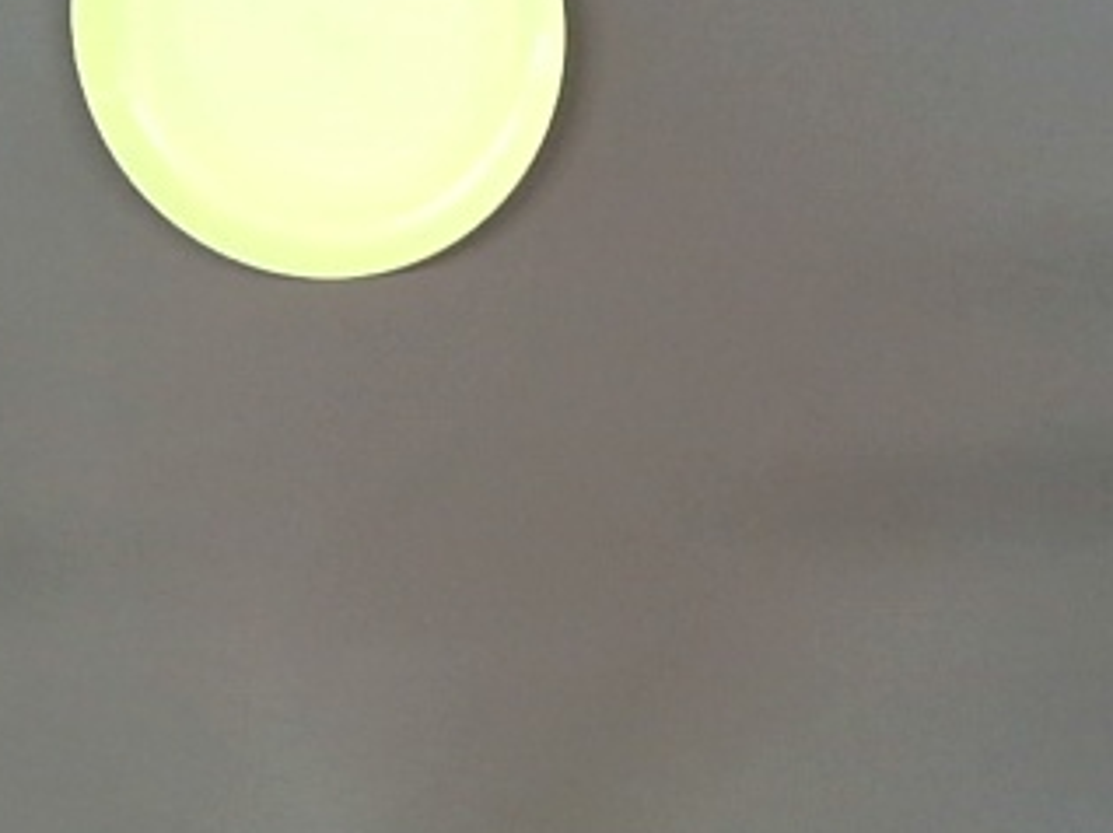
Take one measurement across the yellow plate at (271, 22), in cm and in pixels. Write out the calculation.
Physical size ≈ 18.5 cm
Edges: (71, 22), (561, 22)
Size in pixels = 561 − 71 = 490 px
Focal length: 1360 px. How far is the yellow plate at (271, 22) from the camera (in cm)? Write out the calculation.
Distance = focal length × physical size / size in pixels = 1360 × 18.5 / 490 = 51.3 cm
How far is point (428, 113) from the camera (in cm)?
53.1
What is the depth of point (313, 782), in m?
0.64
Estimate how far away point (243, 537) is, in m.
0.60
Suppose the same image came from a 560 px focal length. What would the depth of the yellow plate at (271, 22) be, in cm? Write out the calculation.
Distance = focal length × physical size / size in pixels = 560 × 18.5 / 490 = 21.1 cm
